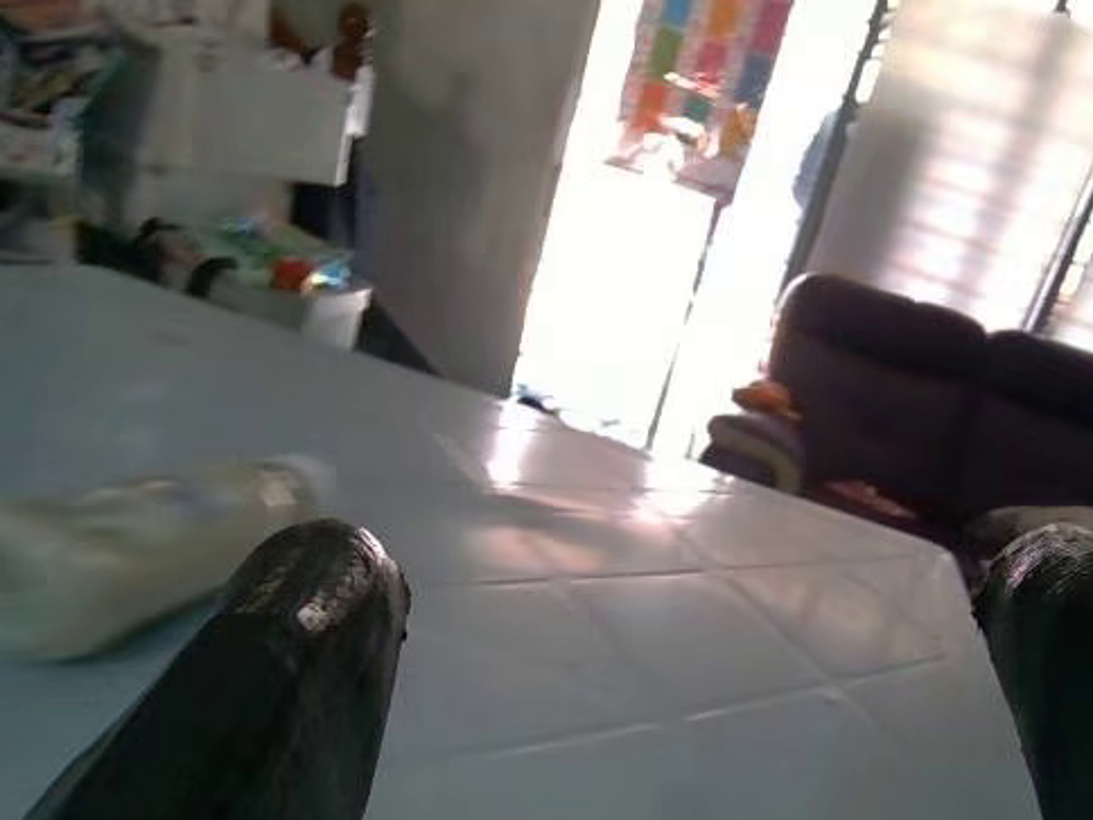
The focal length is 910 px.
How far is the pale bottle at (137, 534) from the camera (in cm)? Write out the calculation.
Real span ≈ 4.3 cm
Edge pixels: (129, 480), (152, 623)
Apparent span = sqrt((152 - 129)^2 + (623 - 480)^2) = 145 px
Distance = focal length * real span / apparent span = 910 * 4.3 / 145 = 27.0 cm
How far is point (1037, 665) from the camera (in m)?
0.088
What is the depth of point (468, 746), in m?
0.269
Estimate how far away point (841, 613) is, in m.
0.463
